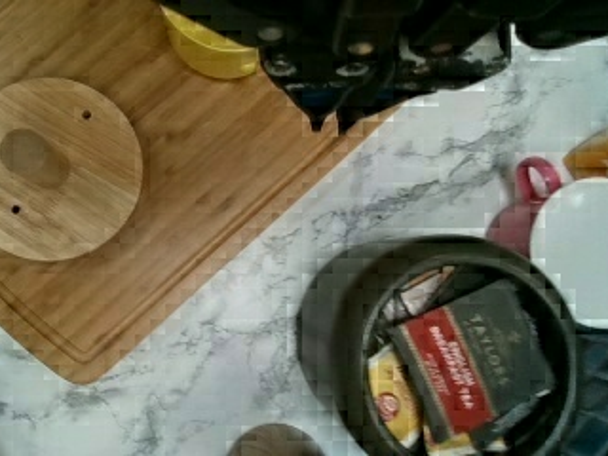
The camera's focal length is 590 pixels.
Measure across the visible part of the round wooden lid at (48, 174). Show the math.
Actual size ≈ 14.2 cm
Edge pixels: (48, 78), (48, 261)
Apparent size = 261 − 78 = 183 px
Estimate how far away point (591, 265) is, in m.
0.449
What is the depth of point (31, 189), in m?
0.452
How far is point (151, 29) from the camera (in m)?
0.489
